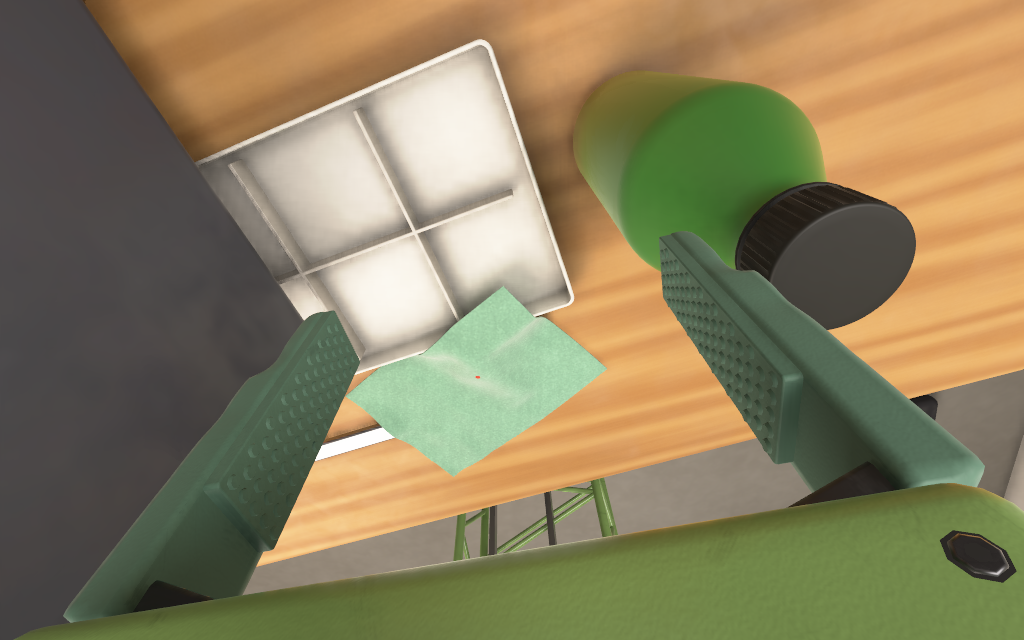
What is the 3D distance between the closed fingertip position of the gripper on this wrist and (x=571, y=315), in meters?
0.270

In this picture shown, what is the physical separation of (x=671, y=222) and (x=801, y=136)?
0.172 ft

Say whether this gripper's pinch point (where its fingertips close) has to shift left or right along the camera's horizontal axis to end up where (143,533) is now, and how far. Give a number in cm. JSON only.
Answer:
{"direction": "left", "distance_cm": 6.0}

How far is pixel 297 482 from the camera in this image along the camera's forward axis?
10.8 cm

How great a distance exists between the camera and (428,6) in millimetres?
289

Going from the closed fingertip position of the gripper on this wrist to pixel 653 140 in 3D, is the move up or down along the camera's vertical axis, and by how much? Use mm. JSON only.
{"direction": "up", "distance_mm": 67}

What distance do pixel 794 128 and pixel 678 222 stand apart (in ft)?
0.168

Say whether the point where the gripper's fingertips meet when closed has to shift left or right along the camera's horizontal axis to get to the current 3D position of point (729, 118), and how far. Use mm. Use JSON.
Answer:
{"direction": "right", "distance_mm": 84}

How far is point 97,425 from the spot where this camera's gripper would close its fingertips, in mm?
196

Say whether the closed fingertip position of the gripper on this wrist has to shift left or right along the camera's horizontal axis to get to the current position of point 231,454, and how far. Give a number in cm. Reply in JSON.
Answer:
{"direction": "left", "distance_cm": 5.4}

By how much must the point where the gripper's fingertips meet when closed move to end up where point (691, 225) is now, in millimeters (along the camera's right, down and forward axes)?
(71, -30, 21)

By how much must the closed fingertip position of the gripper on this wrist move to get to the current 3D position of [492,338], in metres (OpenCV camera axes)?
(-0.012, 0.021, 0.239)

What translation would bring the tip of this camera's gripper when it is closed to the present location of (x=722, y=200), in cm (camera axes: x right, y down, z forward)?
(7.7, -3.6, 0.9)

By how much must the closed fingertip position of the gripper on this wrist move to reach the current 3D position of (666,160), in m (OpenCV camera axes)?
(0.064, -0.057, 0.028)

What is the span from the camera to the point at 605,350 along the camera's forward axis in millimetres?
430

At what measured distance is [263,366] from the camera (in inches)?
11.51

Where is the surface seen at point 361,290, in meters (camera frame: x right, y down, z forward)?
(-0.130, -0.026, 0.389)

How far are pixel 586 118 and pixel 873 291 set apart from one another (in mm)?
210

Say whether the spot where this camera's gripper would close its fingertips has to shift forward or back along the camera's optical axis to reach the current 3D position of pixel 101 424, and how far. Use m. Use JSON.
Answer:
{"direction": "forward", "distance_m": 0.055}

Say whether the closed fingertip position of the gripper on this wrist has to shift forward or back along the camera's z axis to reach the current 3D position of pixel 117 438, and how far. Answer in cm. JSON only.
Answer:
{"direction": "forward", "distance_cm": 6.0}
